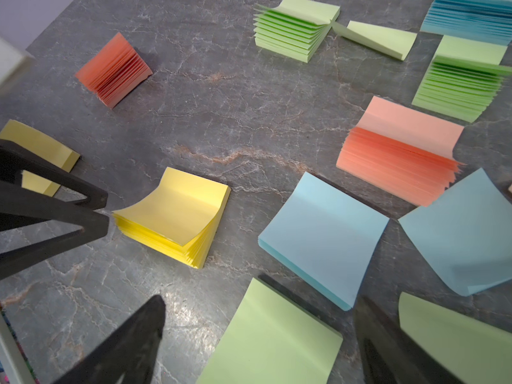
In the plane perpendicular to the gripper's axis, the tool must move to align with the pale yellow-green page at (482, 354) by 15 centimetres to the right and 7 centimetres down.
The thin light blue page at (322, 235) is located 9 centimetres from the end effector's fingertips.
The approach-axis offset between the TCP and the pale yellow-green page at (482, 354) is 2 centimetres.
